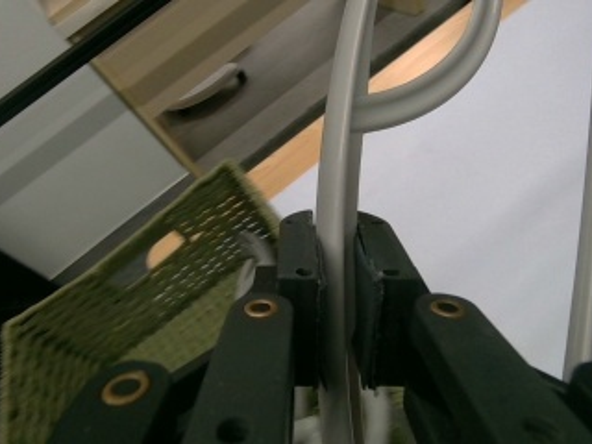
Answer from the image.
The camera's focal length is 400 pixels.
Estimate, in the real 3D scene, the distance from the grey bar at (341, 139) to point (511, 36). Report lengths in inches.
20.4 in

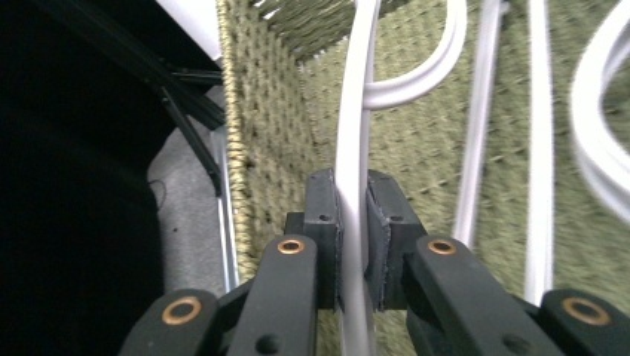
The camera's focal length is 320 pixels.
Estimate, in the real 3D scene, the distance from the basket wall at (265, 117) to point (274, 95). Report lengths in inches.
1.6 in

